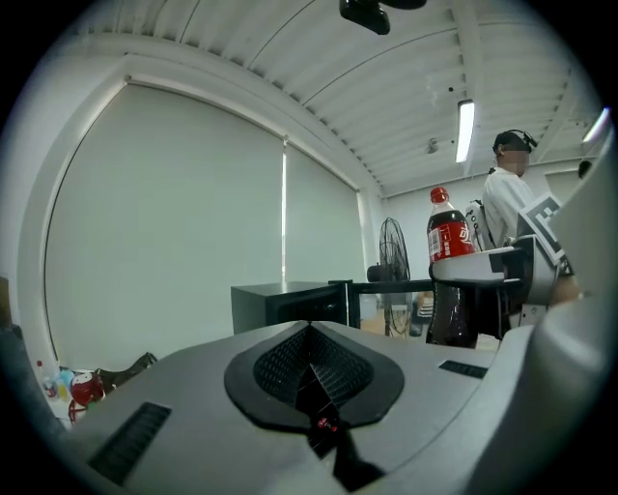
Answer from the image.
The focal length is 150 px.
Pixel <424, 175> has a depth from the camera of 2545 mm.
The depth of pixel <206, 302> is 820 mm.
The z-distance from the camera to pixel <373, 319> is 548 mm.
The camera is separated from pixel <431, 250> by 163 mm.
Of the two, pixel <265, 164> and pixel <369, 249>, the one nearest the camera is pixel <265, 164>.
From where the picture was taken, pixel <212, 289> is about 865 mm away.
